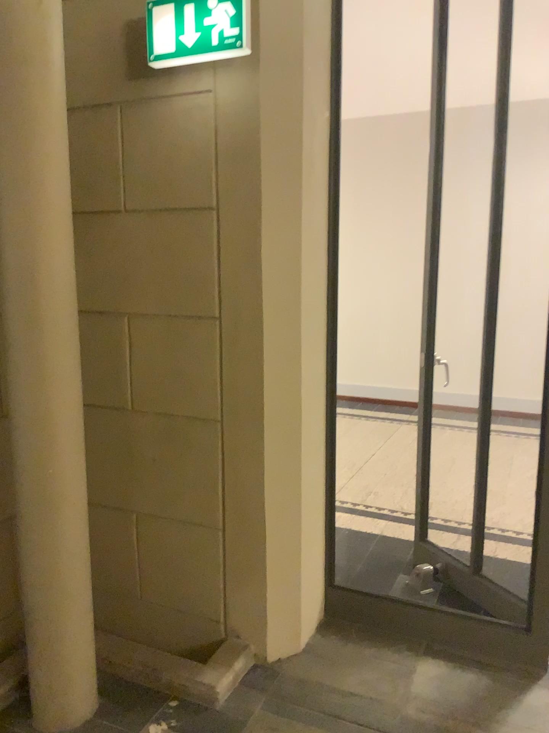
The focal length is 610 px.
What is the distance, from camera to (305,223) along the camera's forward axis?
7.38 ft

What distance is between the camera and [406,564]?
2.88m

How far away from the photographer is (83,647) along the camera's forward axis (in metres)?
2.01

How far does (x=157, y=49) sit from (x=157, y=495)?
1640 mm

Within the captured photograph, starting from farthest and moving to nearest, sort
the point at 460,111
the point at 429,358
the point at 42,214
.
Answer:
the point at 460,111 > the point at 429,358 > the point at 42,214

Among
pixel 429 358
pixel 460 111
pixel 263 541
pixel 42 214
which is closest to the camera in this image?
pixel 42 214

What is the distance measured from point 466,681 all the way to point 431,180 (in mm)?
2036

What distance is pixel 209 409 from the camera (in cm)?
229

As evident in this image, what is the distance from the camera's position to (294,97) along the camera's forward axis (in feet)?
6.84

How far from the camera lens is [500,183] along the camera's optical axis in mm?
2094

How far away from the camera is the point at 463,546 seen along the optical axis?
3.41m

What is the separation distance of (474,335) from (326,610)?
5.46ft

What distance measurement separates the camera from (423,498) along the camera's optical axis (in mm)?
2598

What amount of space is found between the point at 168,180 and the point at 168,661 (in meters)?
1.76

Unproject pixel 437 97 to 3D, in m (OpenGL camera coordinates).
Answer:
(0.74, 1.17, -2.73)

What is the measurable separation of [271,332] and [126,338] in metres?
0.61

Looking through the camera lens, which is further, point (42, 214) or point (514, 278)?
point (514, 278)

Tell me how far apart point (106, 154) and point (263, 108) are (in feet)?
2.19

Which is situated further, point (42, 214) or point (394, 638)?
point (394, 638)

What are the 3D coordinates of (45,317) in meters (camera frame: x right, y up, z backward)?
(-0.68, 0.12, -1.81)

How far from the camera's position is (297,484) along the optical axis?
230cm

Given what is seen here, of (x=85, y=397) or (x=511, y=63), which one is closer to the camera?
(x=85, y=397)

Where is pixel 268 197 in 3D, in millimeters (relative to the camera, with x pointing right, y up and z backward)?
(-16, 555, -2098)
